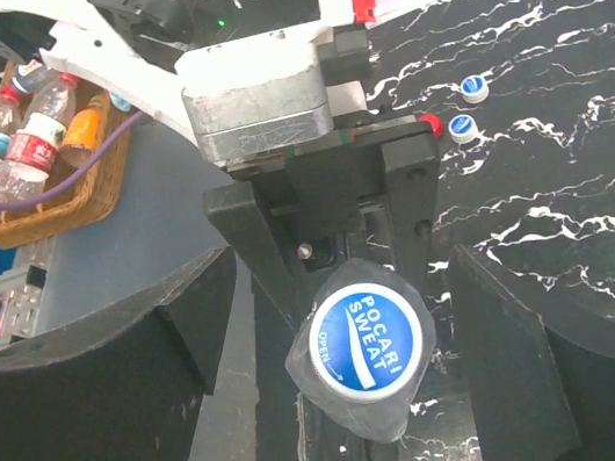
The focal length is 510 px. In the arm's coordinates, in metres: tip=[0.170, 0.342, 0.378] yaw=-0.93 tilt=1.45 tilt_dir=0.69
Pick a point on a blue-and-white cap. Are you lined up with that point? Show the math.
Blue-and-white cap: pixel (366, 332)
Going straight down, the gripper lands at: (507, 416)
Offset right in the image ≈ 0.009 m, ignoring height (the point only appears left of the landing spot because of the viewpoint)
Offset up in the image ≈ -0.027 m, ignoring height (the point only appears above the landing spot because of the viewpoint)
Image right, in the arm's axes = (cos(yaw), sin(yaw)) = (cos(-0.93), sin(-0.93)) = (0.598, -0.802)
Image up, in the arm's axes = (-sin(yaw), cos(yaw)) = (0.802, 0.598)
Move = offset right × image right + offset up × image up = 0.009 × (0.598, -0.802) + (-0.027) × (0.802, 0.598) = (-0.016, -0.023) m
New position = tip + move = (0.170, 0.342) + (-0.016, -0.023) = (0.154, 0.319) m
Length of the move = √((-0.016)² + (-0.023)²) = 0.028 m
Lined up (within 0.02 m)? 0.028 ≥ 0.02, so no
